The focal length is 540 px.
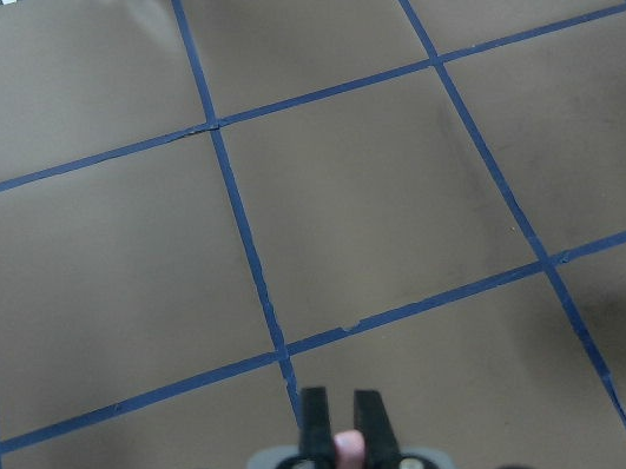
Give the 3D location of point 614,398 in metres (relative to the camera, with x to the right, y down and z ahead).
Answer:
(0.243, 0.133, 0.445)

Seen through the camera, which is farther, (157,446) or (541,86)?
(541,86)

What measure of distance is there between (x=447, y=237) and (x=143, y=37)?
0.392m

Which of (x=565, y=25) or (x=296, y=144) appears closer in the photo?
(x=296, y=144)

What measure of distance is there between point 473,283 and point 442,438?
133 millimetres

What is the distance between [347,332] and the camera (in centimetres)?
46.7

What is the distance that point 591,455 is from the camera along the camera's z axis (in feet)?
1.405

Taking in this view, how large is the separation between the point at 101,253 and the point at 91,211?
1.82 inches

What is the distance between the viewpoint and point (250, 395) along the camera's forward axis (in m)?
0.448

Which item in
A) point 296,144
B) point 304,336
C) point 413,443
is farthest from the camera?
point 296,144

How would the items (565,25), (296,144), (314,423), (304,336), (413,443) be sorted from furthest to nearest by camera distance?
1. (565,25)
2. (296,144)
3. (304,336)
4. (413,443)
5. (314,423)

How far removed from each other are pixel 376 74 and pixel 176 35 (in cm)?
22.5

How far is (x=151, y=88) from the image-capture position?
56.7 centimetres

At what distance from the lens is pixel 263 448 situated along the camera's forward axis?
433 mm

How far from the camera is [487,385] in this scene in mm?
449

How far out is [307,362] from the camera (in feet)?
1.501

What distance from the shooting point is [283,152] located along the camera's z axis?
1.755ft

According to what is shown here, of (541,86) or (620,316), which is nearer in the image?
(620,316)

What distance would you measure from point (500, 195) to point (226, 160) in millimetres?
264

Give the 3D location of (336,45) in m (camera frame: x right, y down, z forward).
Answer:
(0.025, -0.205, 0.586)

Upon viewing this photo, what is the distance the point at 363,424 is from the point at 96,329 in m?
0.389

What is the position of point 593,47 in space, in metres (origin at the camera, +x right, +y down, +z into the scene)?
(0.300, -0.200, 0.581)

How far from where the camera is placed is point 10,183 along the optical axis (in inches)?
20.71
